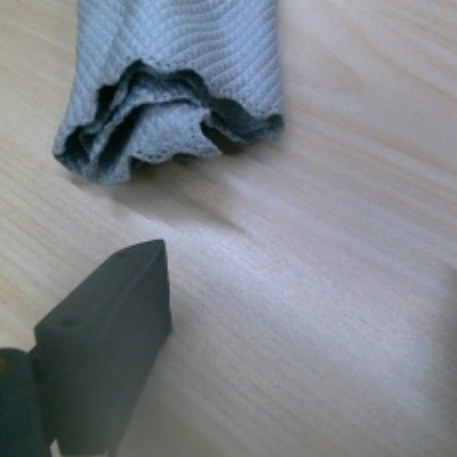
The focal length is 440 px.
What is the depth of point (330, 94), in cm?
13.2
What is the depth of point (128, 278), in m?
0.074
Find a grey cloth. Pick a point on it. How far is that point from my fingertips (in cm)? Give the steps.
Where the fingertips would meet: at (320, 264), depth ≈ 11.2 cm
Grey cloth: at (176, 56), depth ≈ 10.5 cm
Ahead = object depth - fingertip depth = 10.5 - 11.2 = -0.7 cm
Right of the fingertips ≈ -3.5 cm
Down from the fingertips ≈ -5.1 cm
Straight-line distance = sqrt(ahead^2 + right^2 + down^2) = sqrt((-0.7)^2 + (-3.5)^2 + (-5.1)^2) = 6.2 cm
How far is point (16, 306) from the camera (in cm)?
10.5
